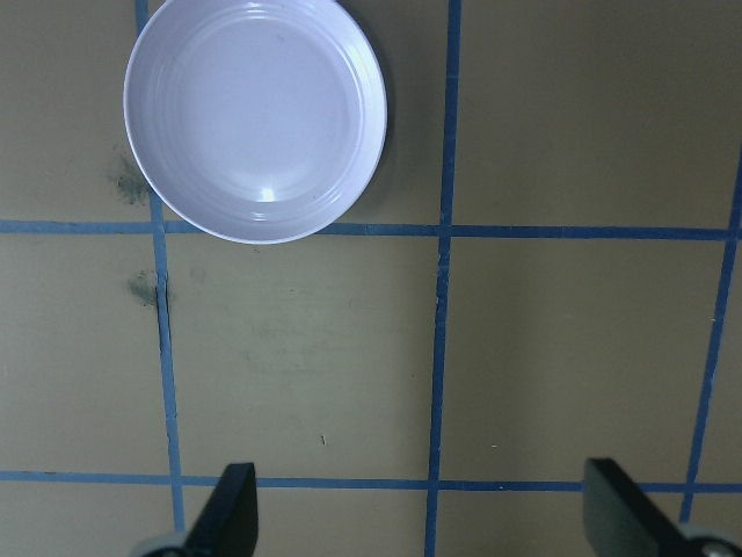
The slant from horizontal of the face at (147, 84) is 35 deg.
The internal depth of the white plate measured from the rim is 2.3 centimeters.
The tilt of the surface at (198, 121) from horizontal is 5 deg.
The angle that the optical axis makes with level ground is 77 deg.
